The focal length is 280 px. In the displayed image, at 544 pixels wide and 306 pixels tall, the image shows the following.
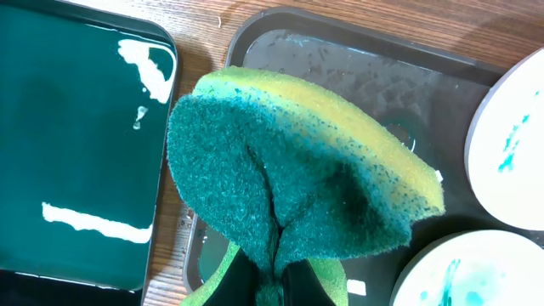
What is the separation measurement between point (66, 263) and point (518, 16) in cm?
49.2

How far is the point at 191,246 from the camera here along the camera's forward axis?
273 millimetres

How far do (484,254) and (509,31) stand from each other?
21.7cm

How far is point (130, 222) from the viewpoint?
0.27 meters

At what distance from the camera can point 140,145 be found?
257 millimetres

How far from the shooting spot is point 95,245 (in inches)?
10.87

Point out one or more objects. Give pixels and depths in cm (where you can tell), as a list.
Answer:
- sponge (297, 170)
- smaller tray (76, 145): 25.5 cm
- large tray (341, 69): 24.8 cm

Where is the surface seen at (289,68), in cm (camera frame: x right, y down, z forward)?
(1.4, -7.6, 24.6)

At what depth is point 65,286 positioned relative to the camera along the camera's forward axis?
280 millimetres

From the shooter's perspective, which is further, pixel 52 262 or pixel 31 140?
pixel 52 262

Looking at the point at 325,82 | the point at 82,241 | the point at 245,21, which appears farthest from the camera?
the point at 82,241

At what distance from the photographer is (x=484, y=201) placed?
258mm

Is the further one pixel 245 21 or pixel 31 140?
pixel 31 140

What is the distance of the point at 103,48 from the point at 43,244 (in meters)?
0.20

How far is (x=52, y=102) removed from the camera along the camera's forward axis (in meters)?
0.25

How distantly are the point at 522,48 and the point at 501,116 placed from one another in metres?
0.07

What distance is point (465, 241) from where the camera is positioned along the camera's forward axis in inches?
10.88

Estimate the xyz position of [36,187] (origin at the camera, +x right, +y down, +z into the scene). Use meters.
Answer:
(-0.227, 0.032, 0.262)
